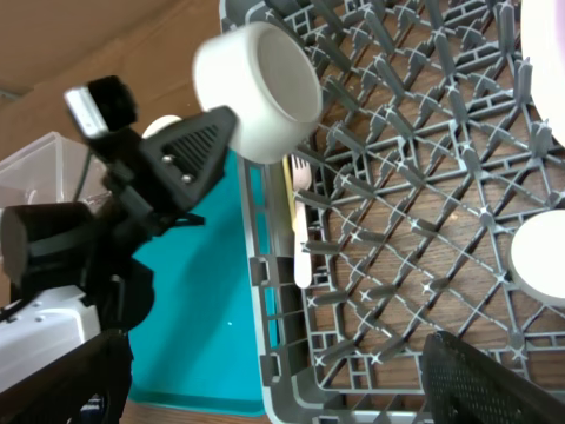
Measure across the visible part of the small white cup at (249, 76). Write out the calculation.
Physical size ≈ 10.2 cm
Opposite edges: (220, 35), (298, 143)
Size in the image = √((298 − 220)² + (143 − 35)²) = 133 px
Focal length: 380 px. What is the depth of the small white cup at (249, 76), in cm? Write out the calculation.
Depth = focal length × physical size / size in the image = 380 × 10.2 / 133 = 29.1 cm
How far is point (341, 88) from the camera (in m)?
0.394
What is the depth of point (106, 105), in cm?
30.3
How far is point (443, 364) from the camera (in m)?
0.084
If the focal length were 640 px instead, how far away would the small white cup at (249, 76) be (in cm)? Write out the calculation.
Depth = focal length × physical size / size in the image = 640 × 10.2 / 133 = 49.1 cm
